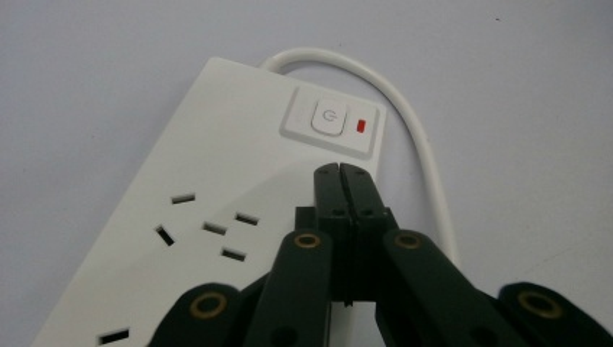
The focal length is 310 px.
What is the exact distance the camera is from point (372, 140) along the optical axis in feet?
0.425

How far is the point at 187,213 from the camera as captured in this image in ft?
0.349

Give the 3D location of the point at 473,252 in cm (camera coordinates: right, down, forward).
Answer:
(7.4, 3.5, 13.9)

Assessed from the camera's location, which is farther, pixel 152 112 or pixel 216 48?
pixel 216 48

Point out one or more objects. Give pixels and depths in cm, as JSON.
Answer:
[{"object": "power strip", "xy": [217, 180], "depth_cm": 11.4}]

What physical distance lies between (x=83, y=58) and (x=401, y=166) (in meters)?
0.175

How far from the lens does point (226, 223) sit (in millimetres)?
106

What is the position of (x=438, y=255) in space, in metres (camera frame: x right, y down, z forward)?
(0.028, 0.017, 0.067)

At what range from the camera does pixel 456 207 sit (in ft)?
0.489

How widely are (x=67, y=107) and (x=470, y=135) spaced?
0.206 m

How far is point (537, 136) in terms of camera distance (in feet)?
0.581

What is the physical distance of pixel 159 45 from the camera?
6.90 inches

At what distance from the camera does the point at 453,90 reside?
0.186 metres

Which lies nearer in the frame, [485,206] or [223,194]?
[223,194]

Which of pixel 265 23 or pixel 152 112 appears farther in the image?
pixel 265 23

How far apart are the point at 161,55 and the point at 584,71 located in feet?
0.886

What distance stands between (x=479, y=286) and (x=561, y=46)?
196mm

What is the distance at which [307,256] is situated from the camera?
0.217 feet
